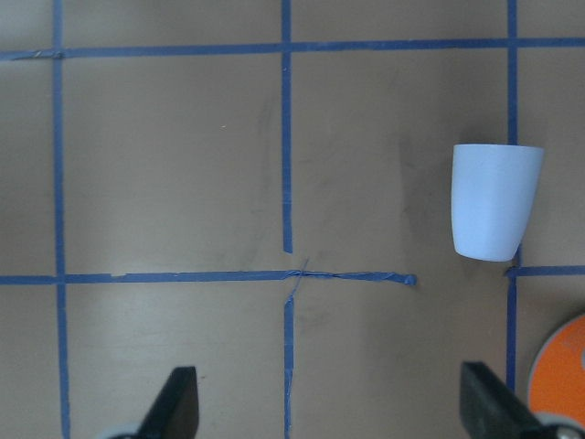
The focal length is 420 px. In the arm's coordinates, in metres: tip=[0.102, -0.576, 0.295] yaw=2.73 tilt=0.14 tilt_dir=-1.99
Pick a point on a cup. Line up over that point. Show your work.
Cup: pixel (494, 185)
Going straight down, the gripper lands at: (308, 286)
Gap right in the image ~ 0.169 m
Gap up in the image ~ 0.096 m
Image right, in the arm's axes = (cos(yaw), sin(yaw)) = (cos(2.73), sin(2.73)) = (-0.916, 0.400)
Image up, in the arm's axes = (-sin(yaw), cos(yaw)) = (-0.400, -0.916)
Move = gap right * image right + gap up * image up = 0.169 * (-0.916, 0.400) + 0.096 * (-0.400, -0.916) = (-0.193, -0.020) m
New position = tip + move = (0.102, -0.576) + (-0.193, -0.020) = (-0.091, -0.596) m
Distance to move = sqrt((-0.193)**2 + (-0.020)**2) = 0.194 m
Lined up to begin with (within 0.02 m)? 0.194 >= 0.02, so no
